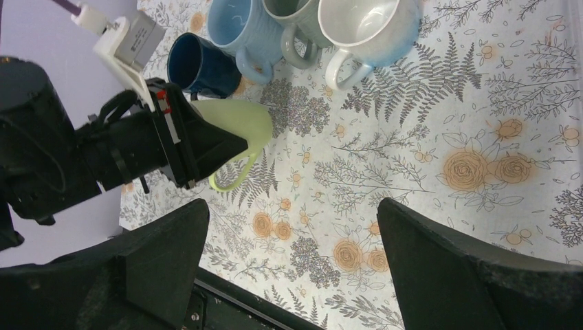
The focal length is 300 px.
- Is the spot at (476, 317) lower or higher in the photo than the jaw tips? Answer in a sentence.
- In the photo, the spot at (476, 317) appears lower than the jaw tips.
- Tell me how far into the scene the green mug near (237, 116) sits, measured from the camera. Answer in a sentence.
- That's 368 millimeters.
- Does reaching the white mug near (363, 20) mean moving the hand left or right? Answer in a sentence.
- That's right.
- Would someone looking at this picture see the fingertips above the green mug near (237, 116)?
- No.
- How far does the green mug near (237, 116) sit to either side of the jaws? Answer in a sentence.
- I'd say 70 millimeters left.
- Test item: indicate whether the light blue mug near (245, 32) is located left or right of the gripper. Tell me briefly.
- Left.
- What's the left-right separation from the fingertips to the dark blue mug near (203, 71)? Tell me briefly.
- Around 134 millimeters left.
